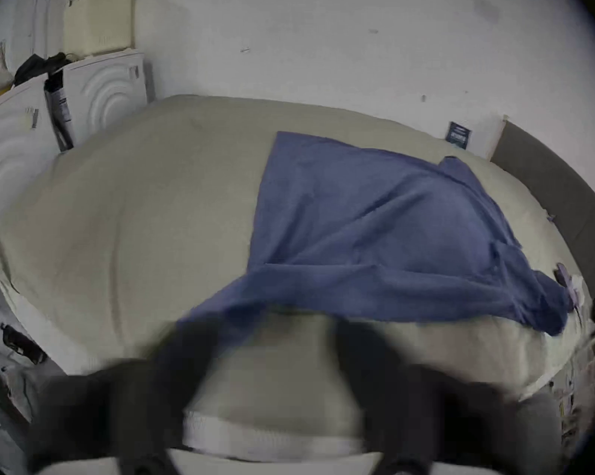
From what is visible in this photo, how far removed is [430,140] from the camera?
2.737ft

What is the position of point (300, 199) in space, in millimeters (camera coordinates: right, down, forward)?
(5, -55, 302)

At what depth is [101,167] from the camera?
32.4cm

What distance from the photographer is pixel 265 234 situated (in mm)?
253

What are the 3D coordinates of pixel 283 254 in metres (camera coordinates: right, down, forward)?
(-0.016, 0.020, 0.238)

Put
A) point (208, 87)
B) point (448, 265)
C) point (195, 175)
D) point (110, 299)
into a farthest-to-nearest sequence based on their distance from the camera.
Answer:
1. point (208, 87)
2. point (195, 175)
3. point (448, 265)
4. point (110, 299)

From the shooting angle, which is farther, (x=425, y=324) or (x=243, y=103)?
(x=243, y=103)

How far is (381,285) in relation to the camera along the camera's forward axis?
18.5 centimetres

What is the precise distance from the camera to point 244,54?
793mm

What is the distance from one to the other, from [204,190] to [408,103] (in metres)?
1.164

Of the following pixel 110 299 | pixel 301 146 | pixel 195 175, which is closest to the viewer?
pixel 110 299

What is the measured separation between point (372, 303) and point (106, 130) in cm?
93.9

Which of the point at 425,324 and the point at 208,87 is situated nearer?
the point at 425,324

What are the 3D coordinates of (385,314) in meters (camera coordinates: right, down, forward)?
(0.081, 0.070, 0.175)

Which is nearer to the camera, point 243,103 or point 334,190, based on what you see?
point 334,190

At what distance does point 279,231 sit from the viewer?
0.838 feet

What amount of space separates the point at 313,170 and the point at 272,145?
0.465 ft

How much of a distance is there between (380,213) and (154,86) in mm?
1488

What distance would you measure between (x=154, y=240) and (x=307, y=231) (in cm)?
19.7

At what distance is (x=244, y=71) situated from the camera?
2.836ft

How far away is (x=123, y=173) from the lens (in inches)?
12.35

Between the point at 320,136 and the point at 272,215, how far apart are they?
0.358 meters

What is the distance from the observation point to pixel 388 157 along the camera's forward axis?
1.436 ft
